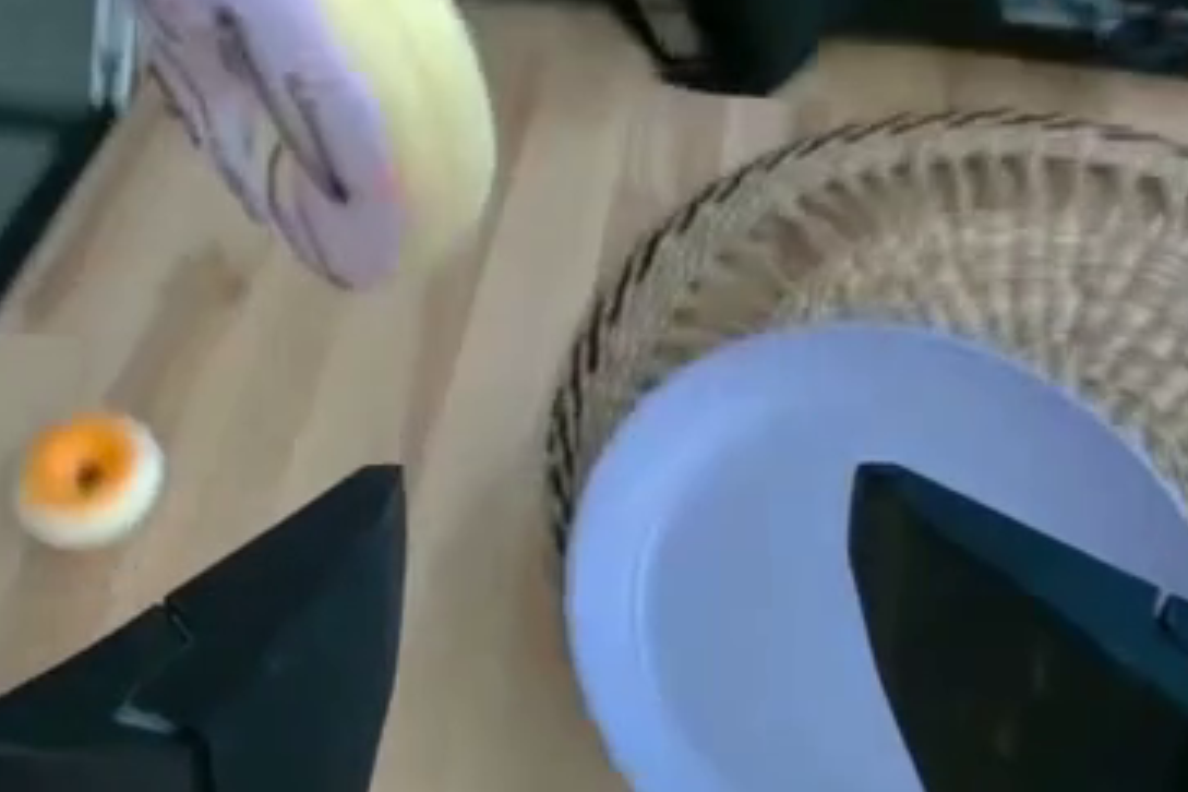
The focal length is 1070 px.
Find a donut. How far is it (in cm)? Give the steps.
Location: (93, 459)
Endpoints: (18, 482), (162, 482)
Apparent size = 162 - 18 = 144 px
Real size ≈ 4.6 cm
Distance = focal length · real size / apparent size = 1070 · 4.6 / 144 = 34.2 cm
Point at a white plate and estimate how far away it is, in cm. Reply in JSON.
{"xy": [721, 643], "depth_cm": 32.8}
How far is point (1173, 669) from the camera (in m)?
0.064
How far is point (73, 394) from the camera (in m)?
0.400
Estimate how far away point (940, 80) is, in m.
0.497
